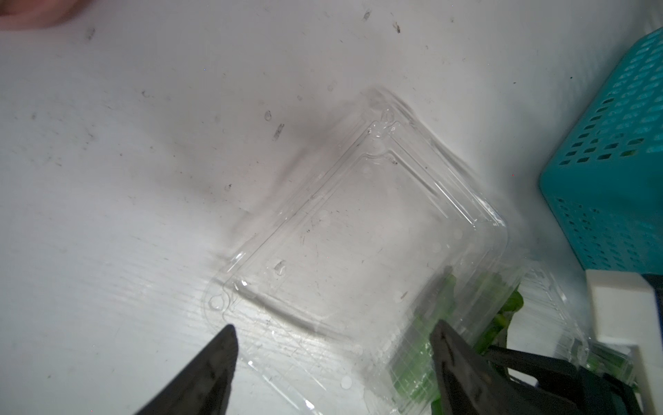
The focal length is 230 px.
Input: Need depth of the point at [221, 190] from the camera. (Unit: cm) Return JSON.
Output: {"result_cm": 14.1}
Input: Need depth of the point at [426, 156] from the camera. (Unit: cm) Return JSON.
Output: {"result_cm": 18.3}
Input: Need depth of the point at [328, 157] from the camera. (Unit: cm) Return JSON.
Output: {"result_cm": 15.9}
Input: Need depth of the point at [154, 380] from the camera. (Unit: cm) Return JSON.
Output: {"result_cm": 14.4}
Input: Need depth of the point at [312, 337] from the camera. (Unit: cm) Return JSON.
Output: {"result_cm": 17.3}
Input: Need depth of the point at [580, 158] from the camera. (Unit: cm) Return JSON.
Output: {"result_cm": 20.4}
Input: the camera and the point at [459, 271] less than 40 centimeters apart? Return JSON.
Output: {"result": true}
